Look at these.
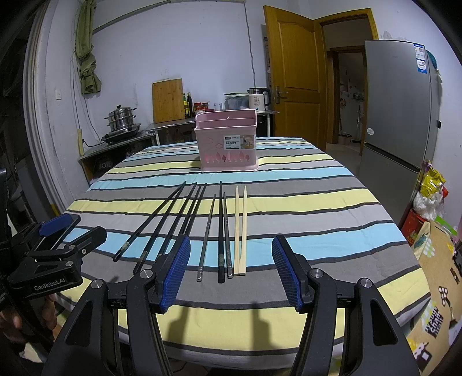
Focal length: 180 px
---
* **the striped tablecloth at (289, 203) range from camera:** 1.0 feet
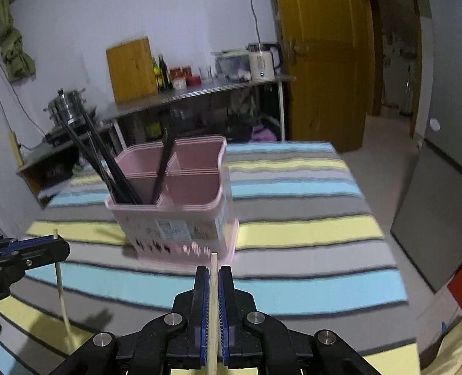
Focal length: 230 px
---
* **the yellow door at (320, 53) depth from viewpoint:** 4.4 feet
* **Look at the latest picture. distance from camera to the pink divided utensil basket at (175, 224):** 0.8 feet
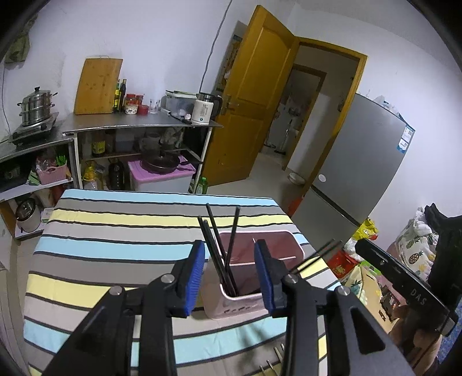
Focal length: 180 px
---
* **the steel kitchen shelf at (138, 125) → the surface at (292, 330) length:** 3.8 feet
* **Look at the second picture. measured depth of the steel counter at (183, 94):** 4.0 feet
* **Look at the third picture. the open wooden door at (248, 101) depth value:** 5.0 feet
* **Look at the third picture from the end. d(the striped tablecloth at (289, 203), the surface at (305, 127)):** 6.0 feet
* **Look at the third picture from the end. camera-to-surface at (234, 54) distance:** 4.9 feet
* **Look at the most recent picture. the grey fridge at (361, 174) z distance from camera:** 3.0 feet
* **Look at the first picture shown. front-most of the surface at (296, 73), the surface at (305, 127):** the surface at (296, 73)
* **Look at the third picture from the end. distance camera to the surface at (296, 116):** 5.5 feet
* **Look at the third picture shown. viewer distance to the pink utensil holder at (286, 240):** 1.0 feet
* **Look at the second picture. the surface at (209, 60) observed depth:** 4.9 feet
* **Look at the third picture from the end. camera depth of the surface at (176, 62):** 4.5 feet
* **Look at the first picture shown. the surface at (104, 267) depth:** 0.6 feet
